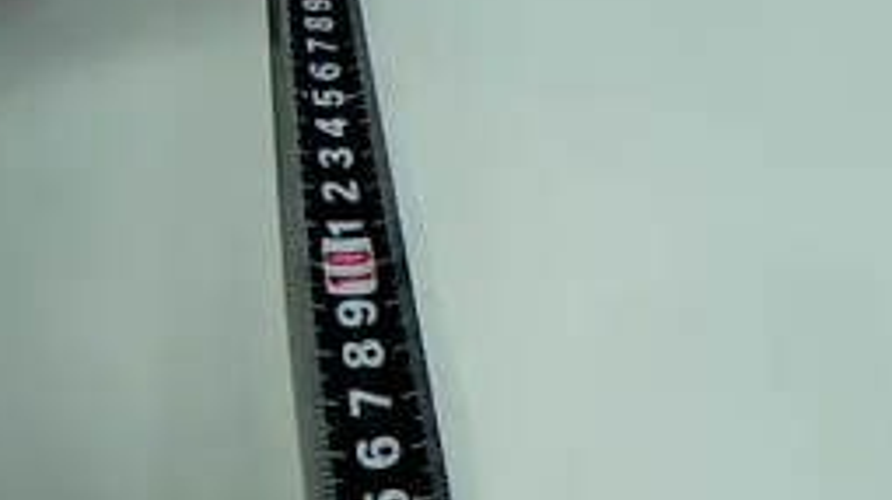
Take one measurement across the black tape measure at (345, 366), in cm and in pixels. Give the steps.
Actual span ≈ 2.3 cm
Opposite edges: (300, 375), (420, 352)
Span in the image = √((420 - 300)² + (375 - 352)²) = 122 px
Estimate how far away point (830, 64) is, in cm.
18.9
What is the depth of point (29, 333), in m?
0.161
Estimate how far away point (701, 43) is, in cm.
19.1
